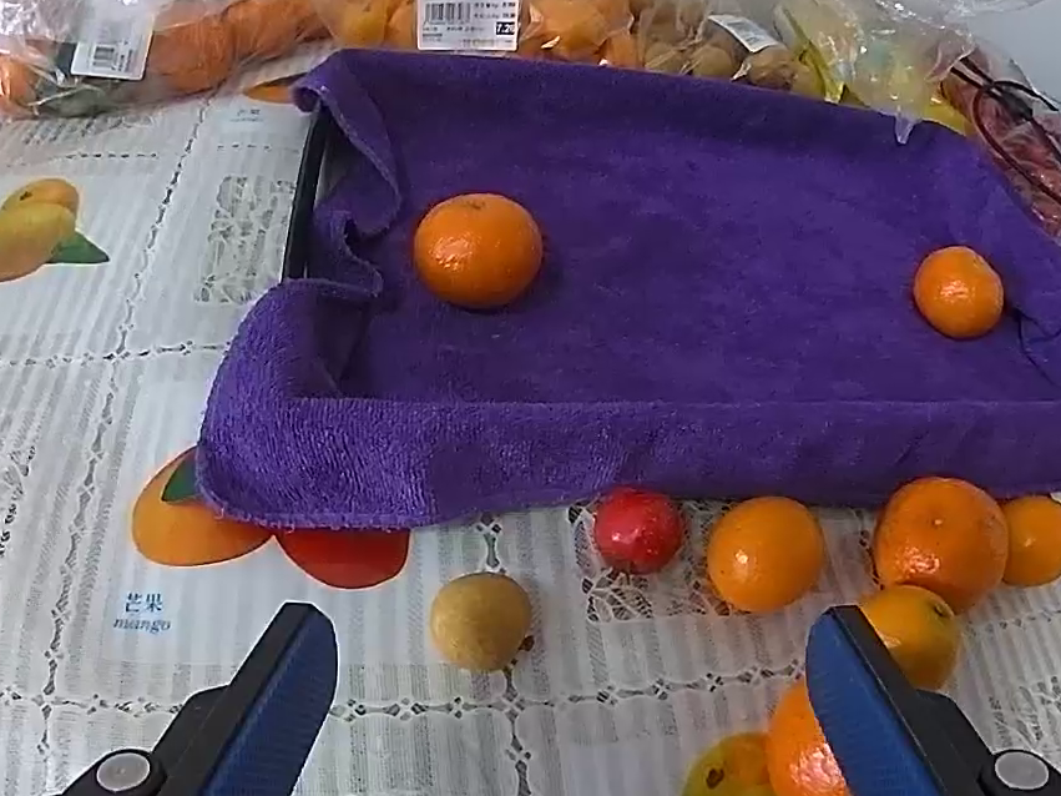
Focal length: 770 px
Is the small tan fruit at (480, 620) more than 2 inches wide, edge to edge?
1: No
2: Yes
1
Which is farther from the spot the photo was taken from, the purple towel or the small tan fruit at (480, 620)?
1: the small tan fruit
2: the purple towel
2
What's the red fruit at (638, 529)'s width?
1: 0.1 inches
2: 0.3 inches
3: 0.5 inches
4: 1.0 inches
4
